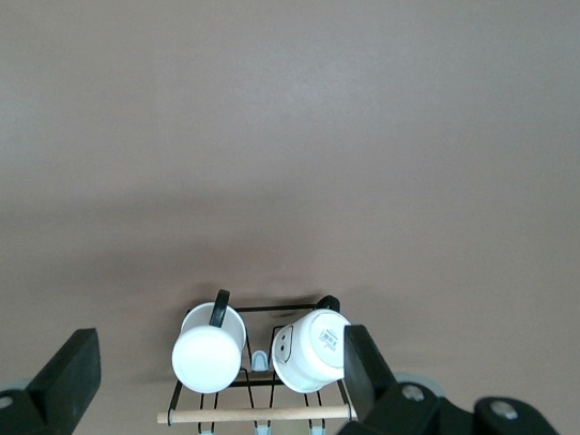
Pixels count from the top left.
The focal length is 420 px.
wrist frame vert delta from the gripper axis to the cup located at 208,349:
18.5 centimeters down
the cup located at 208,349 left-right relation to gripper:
left
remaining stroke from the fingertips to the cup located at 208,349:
32.7 centimeters
